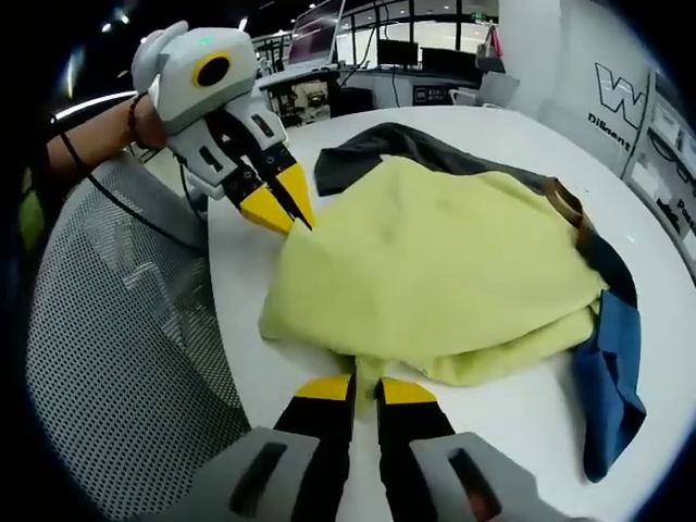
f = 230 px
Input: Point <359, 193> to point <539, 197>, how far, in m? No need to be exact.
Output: 0.24 m.
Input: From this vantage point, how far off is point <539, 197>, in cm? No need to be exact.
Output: 23 cm.
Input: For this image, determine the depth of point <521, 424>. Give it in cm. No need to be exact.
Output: 9 cm.
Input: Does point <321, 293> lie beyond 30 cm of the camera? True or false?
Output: False.
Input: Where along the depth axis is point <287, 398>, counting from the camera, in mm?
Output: 118 mm.
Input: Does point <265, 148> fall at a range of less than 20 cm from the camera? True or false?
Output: True.
